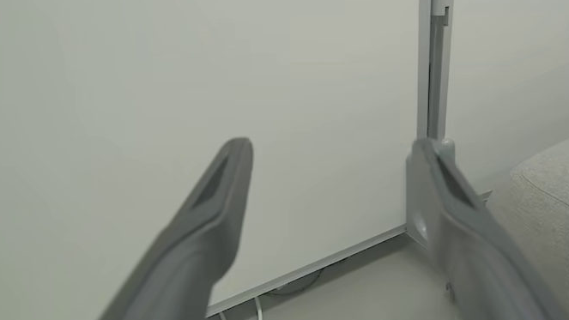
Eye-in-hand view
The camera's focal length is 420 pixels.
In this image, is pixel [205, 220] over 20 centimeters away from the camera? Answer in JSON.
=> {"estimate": false}
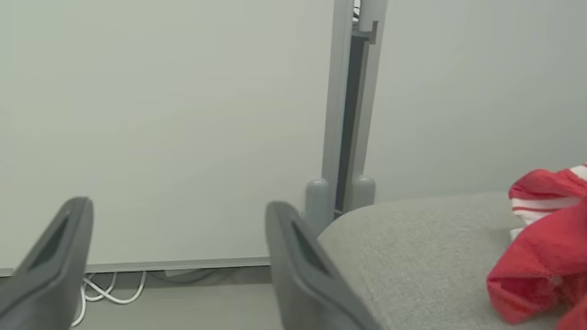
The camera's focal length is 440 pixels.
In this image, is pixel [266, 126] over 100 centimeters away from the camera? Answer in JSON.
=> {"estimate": false}
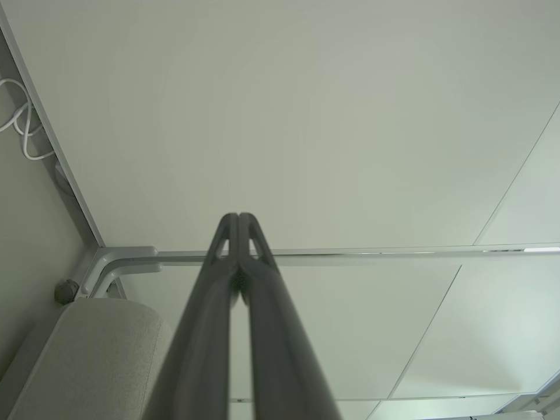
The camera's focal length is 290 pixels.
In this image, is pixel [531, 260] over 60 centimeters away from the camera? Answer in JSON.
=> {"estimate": true}
